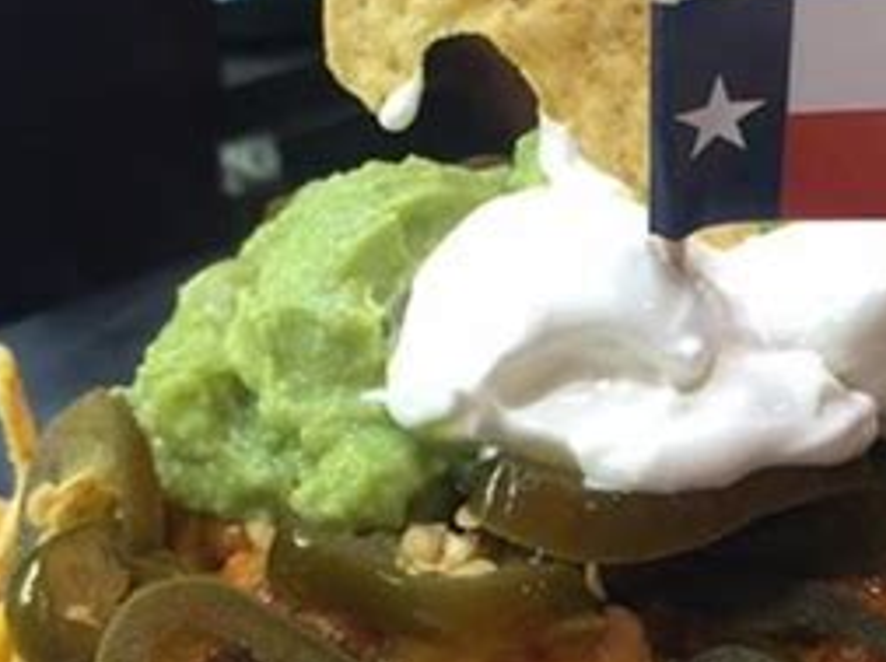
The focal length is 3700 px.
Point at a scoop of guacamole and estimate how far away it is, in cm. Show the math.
Location: (306, 355)
Endpoints: (215, 513), (418, 159)
Apparent size = √((418 − 215)² + (513 − 159)²) = 408 px
Real size ≈ 3.5 cm
Distance from the camera = focal length × real size / apparent size = 3700 × 3.5 / 408 = 31.7 cm
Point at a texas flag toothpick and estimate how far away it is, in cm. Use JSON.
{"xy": [859, 99], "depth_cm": 29.1}
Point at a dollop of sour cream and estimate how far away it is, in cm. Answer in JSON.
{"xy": [716, 338], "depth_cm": 30.3}
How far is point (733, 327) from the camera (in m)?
0.31
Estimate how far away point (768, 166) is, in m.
0.29
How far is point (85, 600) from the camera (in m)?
0.31
